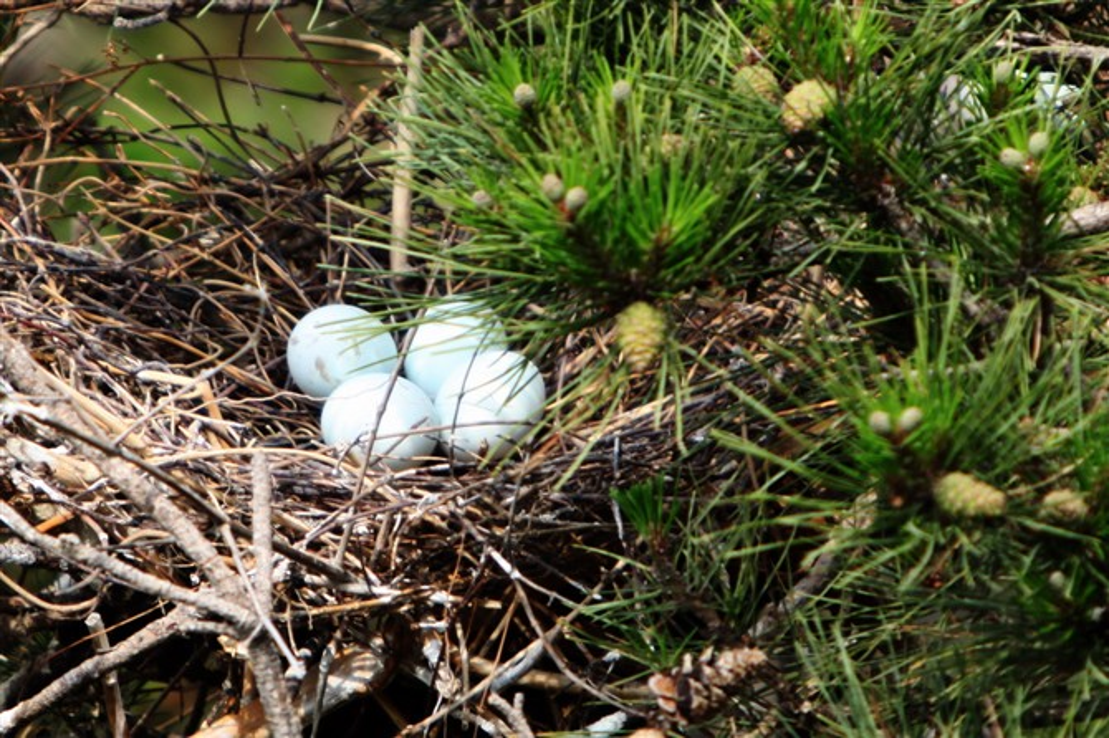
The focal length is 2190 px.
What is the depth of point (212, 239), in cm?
101.5
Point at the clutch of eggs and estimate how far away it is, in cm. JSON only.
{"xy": [431, 369], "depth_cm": 91.5}
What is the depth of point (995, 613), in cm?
61.3
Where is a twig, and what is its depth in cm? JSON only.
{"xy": [262, 531], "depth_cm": 66.6}
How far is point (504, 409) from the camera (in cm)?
83.1
